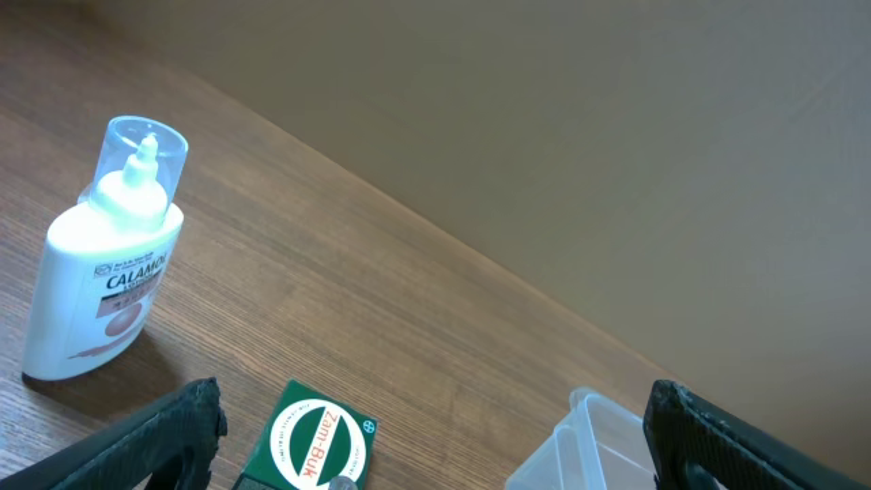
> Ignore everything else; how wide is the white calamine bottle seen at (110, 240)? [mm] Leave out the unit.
54
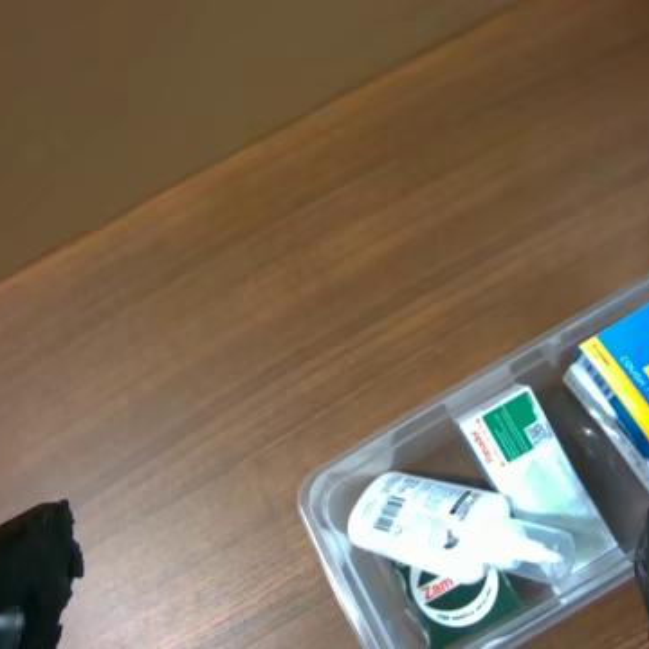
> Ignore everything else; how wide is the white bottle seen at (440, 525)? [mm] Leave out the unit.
54
